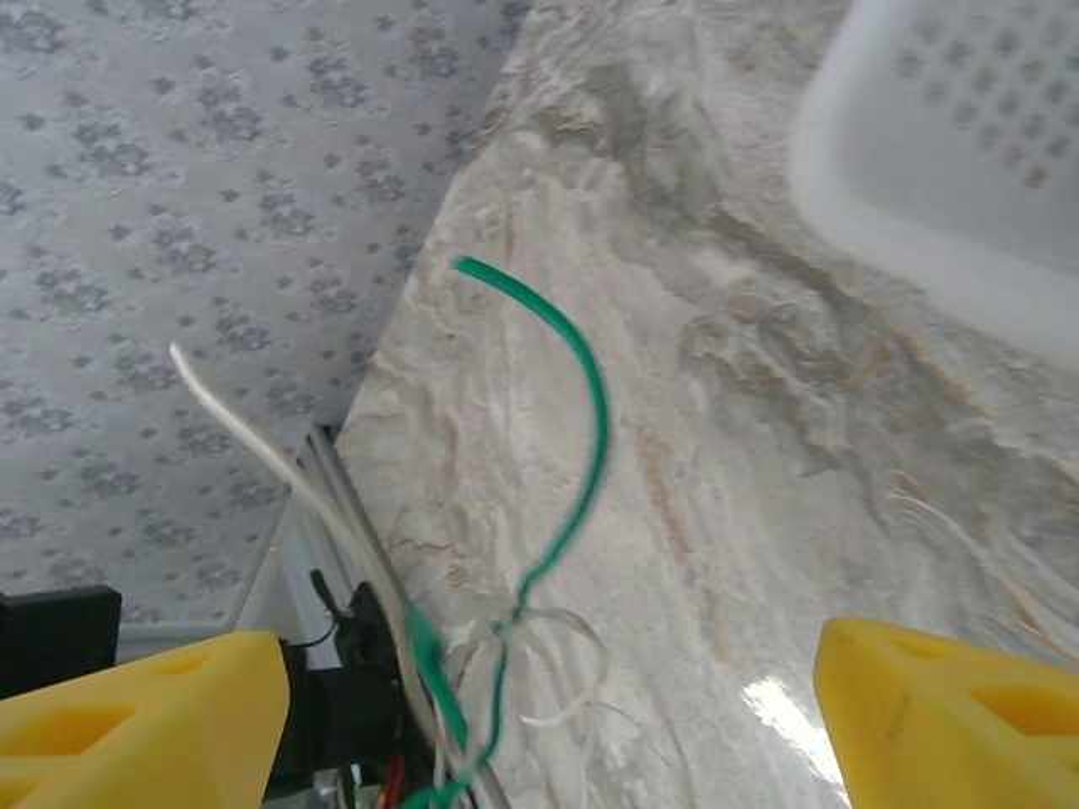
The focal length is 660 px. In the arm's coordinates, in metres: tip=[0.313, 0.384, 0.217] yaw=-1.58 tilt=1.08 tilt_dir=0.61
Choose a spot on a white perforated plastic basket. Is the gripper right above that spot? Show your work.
White perforated plastic basket: pixel (934, 150)
Where the gripper would land: (985, 644)
Offset right in the image ≈ 0.040 m, after correcting for the viewing angle (in raw pixels, the point is left of the landing spot)
Offset up in the image ≈ 0.135 m
Image right, in the arm's axes = (cos(yaw), sin(yaw)) = (cos(-1.58), sin(-1.58)) = (-0.009, -1.000)
Image up, in the arm's axes = (-sin(yaw), cos(yaw)) = (1.000, -0.009)
Move = offset right × image right + offset up × image up = 0.040 × (-0.009, -1.000) + 0.135 × (1.000, -0.009) = (0.135, -0.041) m
New position = tip + move = (0.313, 0.384) + (0.135, -0.041) = (0.448, 0.343) m
Distance to move = √(0.135² + (-0.041)²) = 0.141 m
Lined up (within 0.02 m)? 0.141 ≥ 0.02, so no
